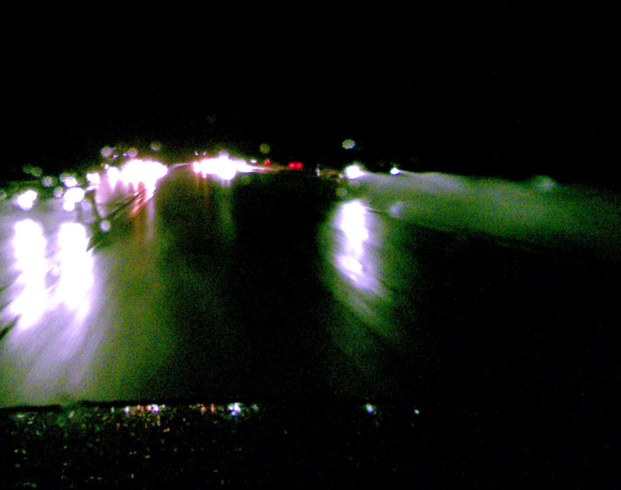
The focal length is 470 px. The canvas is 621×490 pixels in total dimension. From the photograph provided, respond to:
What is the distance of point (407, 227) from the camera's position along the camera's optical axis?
11658 mm

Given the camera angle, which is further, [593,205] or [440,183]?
[440,183]

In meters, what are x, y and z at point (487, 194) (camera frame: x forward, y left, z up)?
(19.28, -6.18, 1.97)

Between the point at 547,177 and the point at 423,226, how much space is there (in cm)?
673

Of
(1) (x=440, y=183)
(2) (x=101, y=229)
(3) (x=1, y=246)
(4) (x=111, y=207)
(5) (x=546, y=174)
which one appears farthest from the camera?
(1) (x=440, y=183)

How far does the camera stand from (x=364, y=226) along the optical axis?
39.0 feet

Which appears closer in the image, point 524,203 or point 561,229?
point 561,229

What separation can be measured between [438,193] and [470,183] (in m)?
1.21

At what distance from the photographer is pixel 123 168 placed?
65.8 meters

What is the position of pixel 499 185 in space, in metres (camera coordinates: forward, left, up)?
(18.69, -6.36, 2.23)

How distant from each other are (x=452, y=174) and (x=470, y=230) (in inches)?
430

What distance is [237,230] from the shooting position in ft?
36.3

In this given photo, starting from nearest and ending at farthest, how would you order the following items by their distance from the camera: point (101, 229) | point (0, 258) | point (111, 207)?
point (0, 258)
point (101, 229)
point (111, 207)

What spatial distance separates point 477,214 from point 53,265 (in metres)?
11.0

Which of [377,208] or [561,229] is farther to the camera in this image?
[377,208]

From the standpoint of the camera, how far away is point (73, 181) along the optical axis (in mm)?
13713

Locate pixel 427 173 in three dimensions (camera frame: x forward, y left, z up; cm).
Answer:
(2360, -519, 339)

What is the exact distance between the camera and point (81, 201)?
1431cm

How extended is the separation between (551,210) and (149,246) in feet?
36.1

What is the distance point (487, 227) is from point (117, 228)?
28.1 feet

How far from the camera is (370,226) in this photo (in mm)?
12012

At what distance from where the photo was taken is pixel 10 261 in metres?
7.63

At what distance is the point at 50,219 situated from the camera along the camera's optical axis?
13.4 metres
